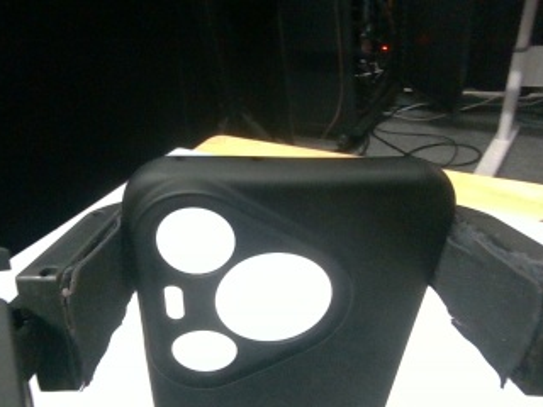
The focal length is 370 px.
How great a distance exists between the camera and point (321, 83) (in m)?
1.521

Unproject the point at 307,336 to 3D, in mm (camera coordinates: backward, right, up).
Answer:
(-94, 9, -34)

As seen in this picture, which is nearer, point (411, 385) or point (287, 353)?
point (287, 353)

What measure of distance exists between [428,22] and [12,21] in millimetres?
1570

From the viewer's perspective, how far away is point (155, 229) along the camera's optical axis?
0.259 ft

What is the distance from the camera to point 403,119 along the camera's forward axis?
6.387 ft

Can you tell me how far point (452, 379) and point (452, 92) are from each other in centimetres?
163.2

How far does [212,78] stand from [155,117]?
327mm

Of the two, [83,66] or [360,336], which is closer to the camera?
[360,336]

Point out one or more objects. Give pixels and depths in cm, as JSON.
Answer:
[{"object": "black soft-plastic phone case", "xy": [285, 280], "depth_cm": 8.7}]

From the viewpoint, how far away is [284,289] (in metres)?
0.088

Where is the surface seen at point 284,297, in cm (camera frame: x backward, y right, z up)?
(-8.9, 0.3, -2.3)

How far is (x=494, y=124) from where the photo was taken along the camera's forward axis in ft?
5.803

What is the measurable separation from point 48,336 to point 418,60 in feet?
6.722

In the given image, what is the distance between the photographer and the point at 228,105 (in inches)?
62.46

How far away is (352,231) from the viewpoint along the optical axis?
0.084 metres

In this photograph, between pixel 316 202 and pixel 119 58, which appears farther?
pixel 119 58

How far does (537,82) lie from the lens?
4.744 ft
